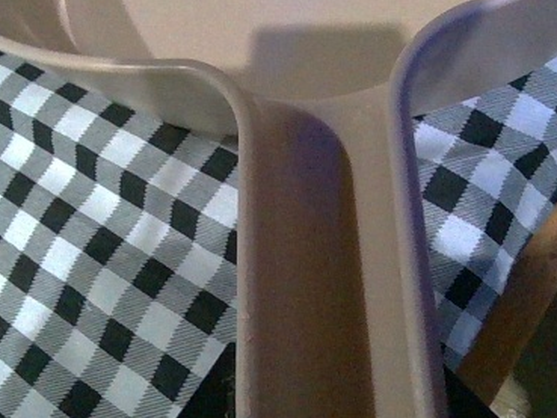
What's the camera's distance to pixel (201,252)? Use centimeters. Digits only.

17.2

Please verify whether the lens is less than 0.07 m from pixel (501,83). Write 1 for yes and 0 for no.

0

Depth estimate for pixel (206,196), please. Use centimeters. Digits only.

17.7

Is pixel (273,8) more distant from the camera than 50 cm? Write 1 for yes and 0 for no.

0

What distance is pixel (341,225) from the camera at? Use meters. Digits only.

0.104

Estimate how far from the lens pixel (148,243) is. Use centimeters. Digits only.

17.8

